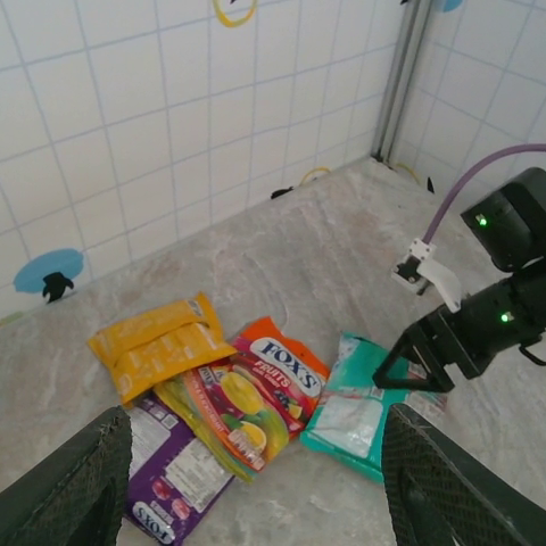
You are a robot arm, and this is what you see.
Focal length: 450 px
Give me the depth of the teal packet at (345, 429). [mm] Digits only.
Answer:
432
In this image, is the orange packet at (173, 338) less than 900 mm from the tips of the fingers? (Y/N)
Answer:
Y
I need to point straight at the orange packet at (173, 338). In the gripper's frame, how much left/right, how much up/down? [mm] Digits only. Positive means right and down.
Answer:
-87, 209
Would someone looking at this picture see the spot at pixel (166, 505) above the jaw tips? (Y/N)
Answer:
N
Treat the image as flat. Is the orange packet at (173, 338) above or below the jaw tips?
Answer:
above
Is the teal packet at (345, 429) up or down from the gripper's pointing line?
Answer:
down
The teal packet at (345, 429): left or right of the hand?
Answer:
right
